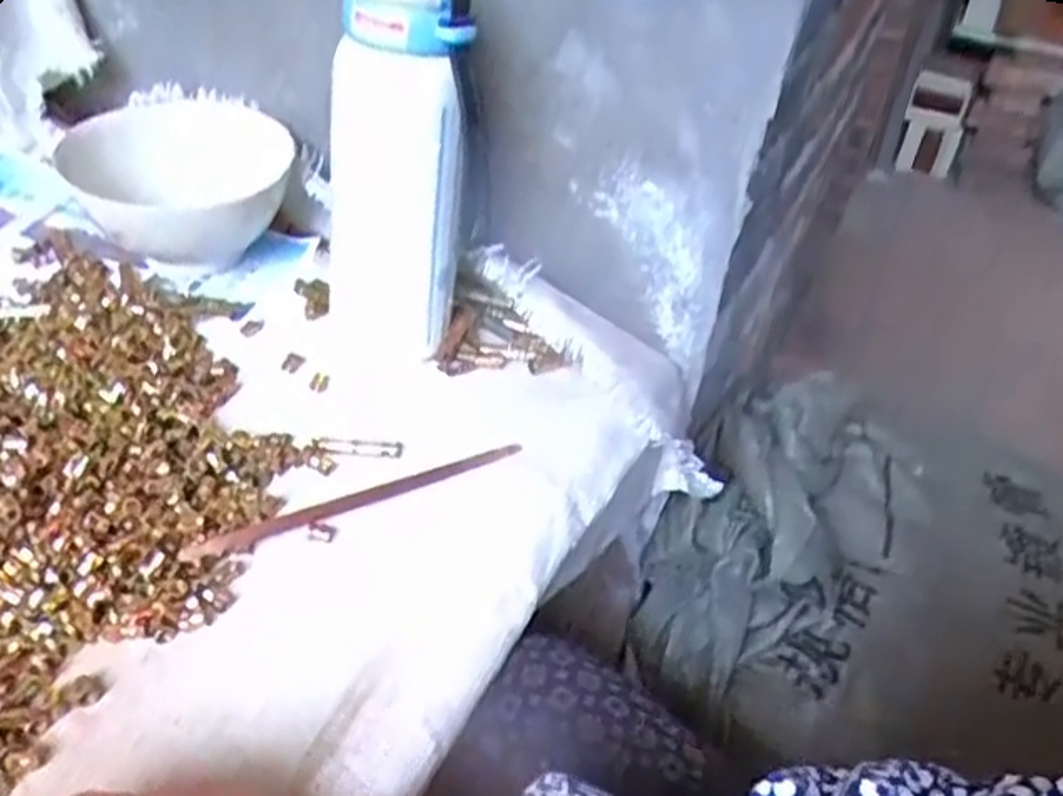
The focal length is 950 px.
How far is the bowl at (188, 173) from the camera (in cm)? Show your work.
Endpoints: (53, 161), (293, 161)
Actual size: about 16.5 cm
Size in pixels = 293 - 53 = 240 px
Depth = focal length * actual size / size in pixels = 950 * 16.5 / 240 = 65.3 cm
